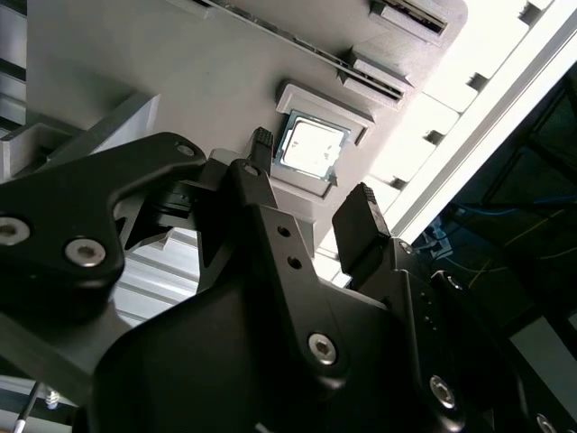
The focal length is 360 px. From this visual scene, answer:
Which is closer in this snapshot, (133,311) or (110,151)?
(110,151)

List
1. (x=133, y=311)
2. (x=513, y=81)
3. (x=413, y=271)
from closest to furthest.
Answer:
(x=413, y=271) < (x=513, y=81) < (x=133, y=311)

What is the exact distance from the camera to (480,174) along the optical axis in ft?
3.779

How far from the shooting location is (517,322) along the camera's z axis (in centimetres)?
155.0

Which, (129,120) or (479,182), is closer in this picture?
(129,120)

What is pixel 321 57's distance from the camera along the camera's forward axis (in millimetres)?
182

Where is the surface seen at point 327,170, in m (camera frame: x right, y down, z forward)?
(0.026, -0.029, 0.230)

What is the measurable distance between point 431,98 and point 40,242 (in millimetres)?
221

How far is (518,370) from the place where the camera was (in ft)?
0.297

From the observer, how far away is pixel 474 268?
138.3cm

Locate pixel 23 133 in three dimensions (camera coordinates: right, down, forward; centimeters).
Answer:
(-15.4, -4.7, 20.7)

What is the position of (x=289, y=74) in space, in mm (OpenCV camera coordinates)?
(2, -82, 208)

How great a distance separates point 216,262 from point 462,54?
190mm

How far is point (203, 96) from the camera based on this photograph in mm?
216

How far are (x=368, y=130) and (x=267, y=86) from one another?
66 millimetres

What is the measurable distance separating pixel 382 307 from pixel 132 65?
0.195 metres

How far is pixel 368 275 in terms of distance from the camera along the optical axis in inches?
4.94

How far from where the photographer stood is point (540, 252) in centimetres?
133.0

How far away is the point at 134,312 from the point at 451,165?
30.9 centimetres

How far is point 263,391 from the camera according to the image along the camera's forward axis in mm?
62

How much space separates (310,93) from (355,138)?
0.040 metres

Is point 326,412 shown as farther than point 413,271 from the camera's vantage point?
No

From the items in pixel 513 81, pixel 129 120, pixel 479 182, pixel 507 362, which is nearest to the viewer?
pixel 507 362
